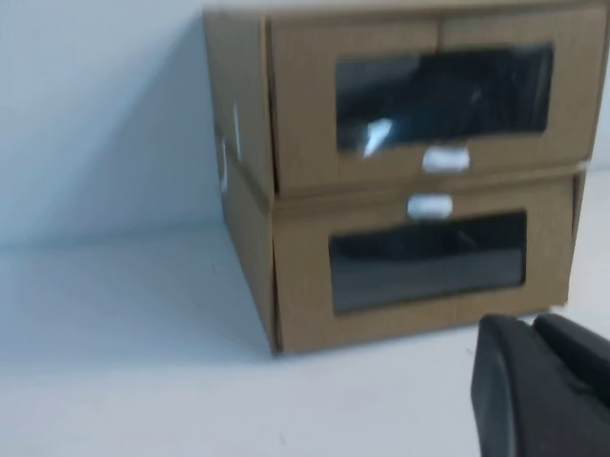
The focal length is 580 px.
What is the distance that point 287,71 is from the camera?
1.176 ft

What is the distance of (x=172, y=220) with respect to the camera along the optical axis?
69.3 cm

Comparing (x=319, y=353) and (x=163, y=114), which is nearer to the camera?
(x=319, y=353)

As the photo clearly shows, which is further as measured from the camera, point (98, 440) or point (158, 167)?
point (158, 167)

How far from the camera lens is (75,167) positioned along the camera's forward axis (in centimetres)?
63.7

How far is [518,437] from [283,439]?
320 millimetres

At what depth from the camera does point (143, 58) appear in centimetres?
61.4

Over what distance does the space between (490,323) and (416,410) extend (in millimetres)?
307

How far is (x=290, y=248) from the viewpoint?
16.47 inches

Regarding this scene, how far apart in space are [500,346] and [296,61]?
29.0 cm

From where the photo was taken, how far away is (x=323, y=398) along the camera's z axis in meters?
0.41

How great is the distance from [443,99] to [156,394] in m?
0.29

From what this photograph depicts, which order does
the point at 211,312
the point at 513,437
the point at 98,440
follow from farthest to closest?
the point at 211,312 > the point at 98,440 > the point at 513,437

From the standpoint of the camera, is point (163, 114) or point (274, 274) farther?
point (163, 114)

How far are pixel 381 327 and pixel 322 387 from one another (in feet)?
0.25

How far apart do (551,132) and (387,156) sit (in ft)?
0.41

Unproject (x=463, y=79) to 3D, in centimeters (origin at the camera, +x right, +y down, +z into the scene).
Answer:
(11.0, -10.5, 39.0)

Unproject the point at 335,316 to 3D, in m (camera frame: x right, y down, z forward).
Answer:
(0.029, 0.063, 0.449)

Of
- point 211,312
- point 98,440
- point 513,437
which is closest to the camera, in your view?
point 513,437

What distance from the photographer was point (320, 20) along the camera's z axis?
0.35m

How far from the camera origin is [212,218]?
2.316 feet

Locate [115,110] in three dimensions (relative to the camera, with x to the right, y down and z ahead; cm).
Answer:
(-19.7, -13.5, 62.6)

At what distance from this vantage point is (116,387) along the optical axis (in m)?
0.42
